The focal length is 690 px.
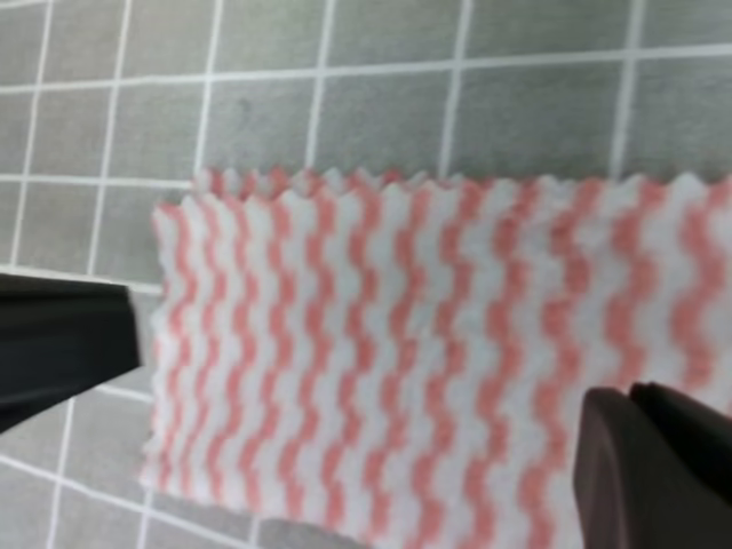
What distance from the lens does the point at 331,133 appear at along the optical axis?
22.3cm

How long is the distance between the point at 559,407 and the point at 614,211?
0.052 m

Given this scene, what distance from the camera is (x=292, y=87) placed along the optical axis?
23.3 centimetres

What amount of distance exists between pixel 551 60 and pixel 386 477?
0.411ft

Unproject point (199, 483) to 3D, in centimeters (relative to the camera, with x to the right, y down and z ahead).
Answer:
(-5.1, 6.3, 23.4)

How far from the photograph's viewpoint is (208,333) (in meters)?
0.238

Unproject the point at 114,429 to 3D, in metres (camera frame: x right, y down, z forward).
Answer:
(-0.088, 0.050, 0.258)

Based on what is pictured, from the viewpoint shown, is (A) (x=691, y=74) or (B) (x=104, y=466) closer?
(A) (x=691, y=74)

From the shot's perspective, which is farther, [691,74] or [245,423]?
[245,423]

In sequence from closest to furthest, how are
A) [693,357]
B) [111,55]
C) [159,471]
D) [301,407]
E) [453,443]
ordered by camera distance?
[693,357] < [453,443] < [301,407] < [159,471] < [111,55]

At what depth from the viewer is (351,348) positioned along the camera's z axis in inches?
8.29

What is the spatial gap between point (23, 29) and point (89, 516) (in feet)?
0.688

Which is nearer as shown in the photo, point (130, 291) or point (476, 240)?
point (476, 240)

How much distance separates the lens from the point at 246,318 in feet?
0.756

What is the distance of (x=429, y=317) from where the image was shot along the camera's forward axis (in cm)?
19.9

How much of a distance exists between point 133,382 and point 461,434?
5.02 inches

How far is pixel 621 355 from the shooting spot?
0.570ft

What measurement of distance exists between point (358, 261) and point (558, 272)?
0.196 feet

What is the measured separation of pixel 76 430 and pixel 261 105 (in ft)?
0.466

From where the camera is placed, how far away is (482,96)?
19.9 centimetres

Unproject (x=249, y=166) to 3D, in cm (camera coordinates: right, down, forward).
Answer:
(-3.5, -4.4, 23.7)

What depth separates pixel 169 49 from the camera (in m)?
0.262

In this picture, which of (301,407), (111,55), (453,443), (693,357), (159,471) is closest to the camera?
(693,357)
